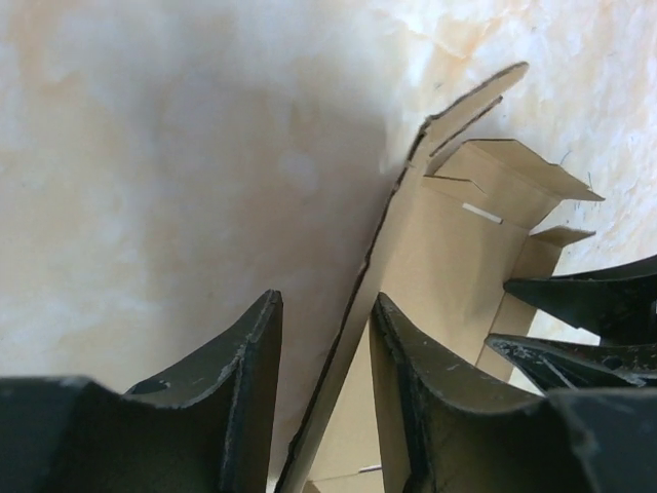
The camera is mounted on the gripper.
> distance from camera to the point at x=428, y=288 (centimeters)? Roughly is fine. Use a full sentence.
Looking through the camera, the point at x=428, y=288 is about 29 cm away.
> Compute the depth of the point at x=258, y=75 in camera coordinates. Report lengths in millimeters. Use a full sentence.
From the viewpoint of this photo, the point at x=258, y=75 is 185 mm away.
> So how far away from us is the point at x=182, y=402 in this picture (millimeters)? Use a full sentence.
The point at x=182, y=402 lies at roughly 61 mm from the camera.
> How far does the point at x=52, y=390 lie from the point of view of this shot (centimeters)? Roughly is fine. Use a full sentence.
Looking through the camera, the point at x=52, y=390 is about 3 cm away.
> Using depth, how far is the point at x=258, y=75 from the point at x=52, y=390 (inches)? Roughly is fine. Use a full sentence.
The distance of the point at x=258, y=75 from the point at x=52, y=390 is about 7 in.
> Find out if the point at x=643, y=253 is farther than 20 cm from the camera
yep
